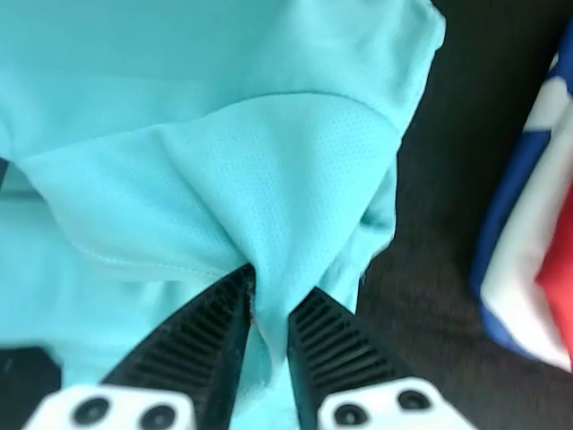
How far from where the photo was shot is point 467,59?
0.627 ft

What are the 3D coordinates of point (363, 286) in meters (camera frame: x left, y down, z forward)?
(-0.035, 0.036, 0.208)

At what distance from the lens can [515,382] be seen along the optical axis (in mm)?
223

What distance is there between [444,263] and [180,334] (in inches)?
6.02

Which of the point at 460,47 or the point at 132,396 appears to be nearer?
the point at 132,396

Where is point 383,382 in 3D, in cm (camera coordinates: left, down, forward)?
(-1.8, 3.5, 8.4)

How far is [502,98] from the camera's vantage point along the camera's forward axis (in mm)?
195

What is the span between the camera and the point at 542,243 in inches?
6.38

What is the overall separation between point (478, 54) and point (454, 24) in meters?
0.018

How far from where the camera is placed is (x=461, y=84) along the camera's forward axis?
7.59 inches

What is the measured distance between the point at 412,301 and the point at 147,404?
16.4 cm

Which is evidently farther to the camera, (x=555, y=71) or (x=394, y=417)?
(x=555, y=71)

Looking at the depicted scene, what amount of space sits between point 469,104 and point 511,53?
3.0 cm

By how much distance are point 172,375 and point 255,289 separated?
0.042 m

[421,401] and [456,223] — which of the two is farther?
[456,223]

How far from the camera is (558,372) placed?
22.3 centimetres

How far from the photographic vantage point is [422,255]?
0.678 ft

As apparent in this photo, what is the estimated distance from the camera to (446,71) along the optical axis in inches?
7.54

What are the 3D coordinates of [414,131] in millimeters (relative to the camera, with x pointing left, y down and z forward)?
(-58, -41, 195)

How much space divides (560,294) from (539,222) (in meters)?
0.034

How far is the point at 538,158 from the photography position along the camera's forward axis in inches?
7.09
